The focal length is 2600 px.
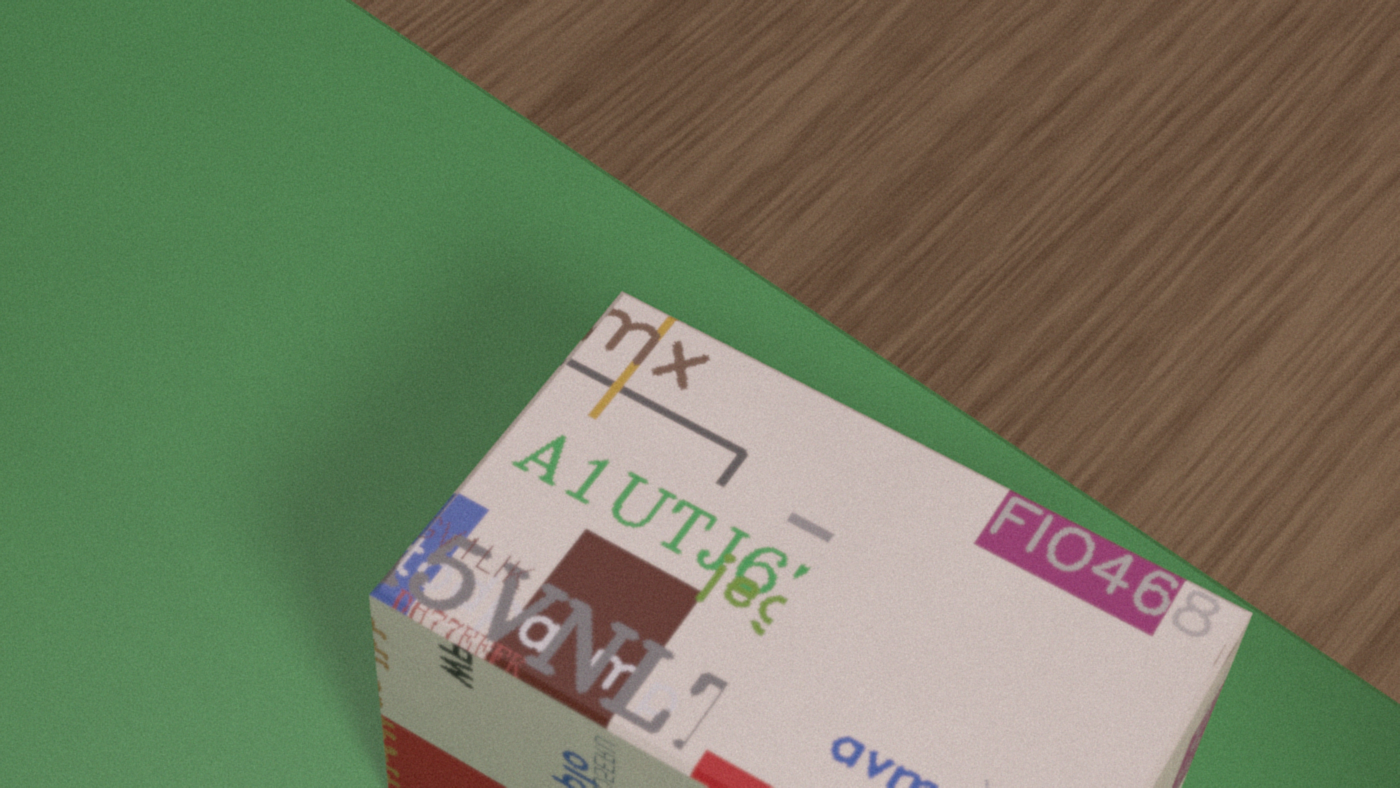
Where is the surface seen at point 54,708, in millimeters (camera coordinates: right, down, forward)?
(-78, 38, 316)

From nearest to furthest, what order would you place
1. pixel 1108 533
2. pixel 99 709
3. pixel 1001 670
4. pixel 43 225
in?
1. pixel 1001 670
2. pixel 99 709
3. pixel 1108 533
4. pixel 43 225

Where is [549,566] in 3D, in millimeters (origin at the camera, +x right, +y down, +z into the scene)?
(-16, 18, 276)

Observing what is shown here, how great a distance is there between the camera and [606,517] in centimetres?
28.0

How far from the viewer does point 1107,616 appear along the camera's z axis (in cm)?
27.6

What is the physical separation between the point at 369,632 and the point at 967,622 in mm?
86

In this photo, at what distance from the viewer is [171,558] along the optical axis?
1.081 ft

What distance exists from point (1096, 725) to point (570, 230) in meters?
0.128

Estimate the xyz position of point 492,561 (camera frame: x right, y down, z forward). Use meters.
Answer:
(-0.022, 0.018, 0.276)

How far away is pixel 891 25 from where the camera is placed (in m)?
1.314

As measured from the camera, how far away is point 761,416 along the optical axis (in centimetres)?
28.9

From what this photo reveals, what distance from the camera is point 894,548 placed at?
28.0 cm

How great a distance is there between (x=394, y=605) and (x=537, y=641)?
0.052ft

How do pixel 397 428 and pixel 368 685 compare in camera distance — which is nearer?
pixel 368 685

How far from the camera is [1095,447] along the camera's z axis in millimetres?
1161

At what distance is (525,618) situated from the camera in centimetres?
27.2

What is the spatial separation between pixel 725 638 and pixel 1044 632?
3.4cm

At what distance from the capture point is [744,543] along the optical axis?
27.9cm

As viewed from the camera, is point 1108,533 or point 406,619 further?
point 1108,533

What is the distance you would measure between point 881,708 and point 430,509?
0.290 ft

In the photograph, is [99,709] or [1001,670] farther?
[99,709]

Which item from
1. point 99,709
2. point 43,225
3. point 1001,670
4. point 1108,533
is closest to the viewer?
point 1001,670

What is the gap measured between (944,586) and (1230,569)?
87.3 cm
